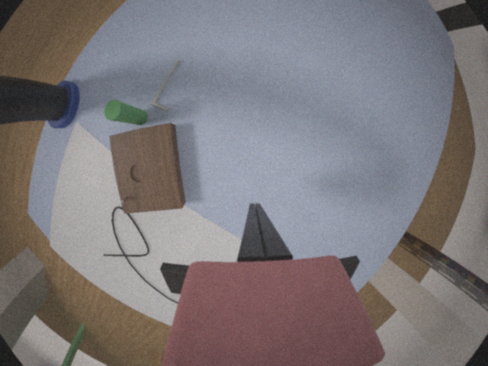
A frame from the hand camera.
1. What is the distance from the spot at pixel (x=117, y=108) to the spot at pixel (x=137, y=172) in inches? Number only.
3.9
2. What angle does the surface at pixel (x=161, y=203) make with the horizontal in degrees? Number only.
0
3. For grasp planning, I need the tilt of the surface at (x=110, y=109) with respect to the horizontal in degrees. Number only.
0
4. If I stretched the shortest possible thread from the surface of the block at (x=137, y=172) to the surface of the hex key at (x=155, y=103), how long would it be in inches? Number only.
0.8
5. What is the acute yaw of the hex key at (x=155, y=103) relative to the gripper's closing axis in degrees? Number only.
61
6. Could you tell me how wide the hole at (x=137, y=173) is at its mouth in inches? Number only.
1.0
